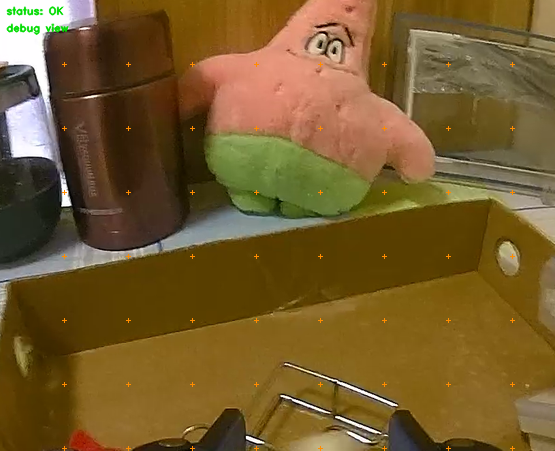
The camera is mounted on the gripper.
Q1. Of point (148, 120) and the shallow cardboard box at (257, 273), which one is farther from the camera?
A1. Point (148, 120) is further away.

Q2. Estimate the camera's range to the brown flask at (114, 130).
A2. It's roughly 38.7 centimetres from the lens.

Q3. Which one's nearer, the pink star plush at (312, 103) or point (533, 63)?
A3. The pink star plush at (312, 103), by the look of it.

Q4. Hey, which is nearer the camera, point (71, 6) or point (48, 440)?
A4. Point (48, 440) sits closer.

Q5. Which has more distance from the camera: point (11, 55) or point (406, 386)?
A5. Point (11, 55) is more distant.

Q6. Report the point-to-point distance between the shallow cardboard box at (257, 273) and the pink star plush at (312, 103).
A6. It's about 15.4 centimetres.

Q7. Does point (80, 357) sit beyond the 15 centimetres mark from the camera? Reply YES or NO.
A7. YES

